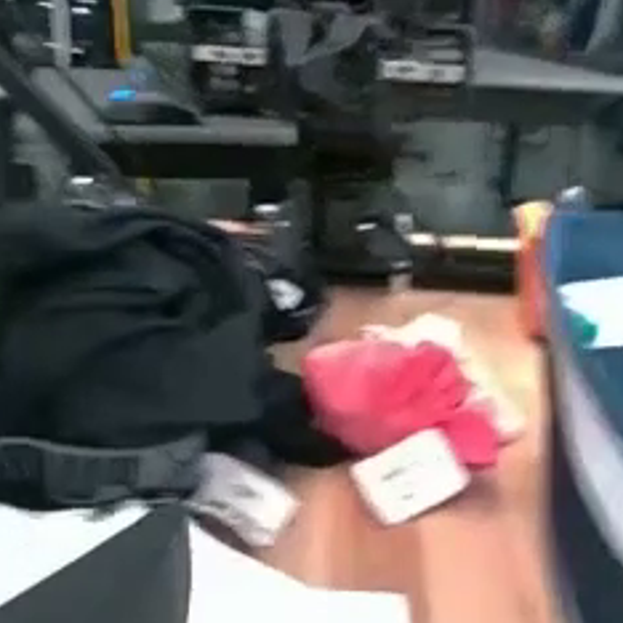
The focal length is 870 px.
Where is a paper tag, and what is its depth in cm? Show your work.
Location: (408, 477)
Edges: (394, 444), (426, 509)
Size in pixels = sqrt((426 - 394)^2 + (509 - 444)^2) = 72 px
True size ≈ 3.6 cm
Depth = focal length * true size / size in pixels = 870 * 3.6 / 72 = 43.5 cm
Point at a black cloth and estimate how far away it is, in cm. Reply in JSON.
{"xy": [51, 323], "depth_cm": 32.2}
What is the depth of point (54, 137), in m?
0.700
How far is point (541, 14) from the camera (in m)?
3.521
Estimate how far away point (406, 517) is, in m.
0.421
